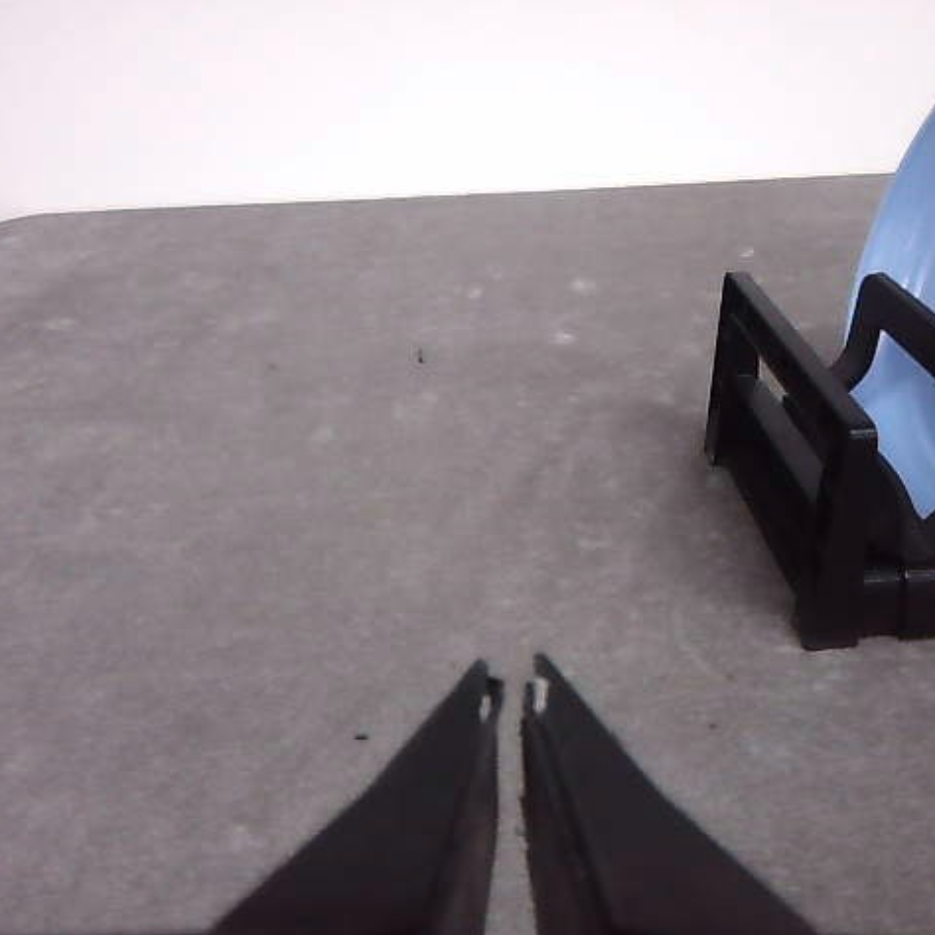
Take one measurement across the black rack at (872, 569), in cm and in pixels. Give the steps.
Actual size ≈ 12.8 cm
Edges: (887, 277), (924, 636)
Apparent size = √((924 - 887)² + (636 - 277)²) = 361 px
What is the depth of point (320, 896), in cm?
7.2
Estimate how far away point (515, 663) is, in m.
0.28
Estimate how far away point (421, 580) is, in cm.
31.7
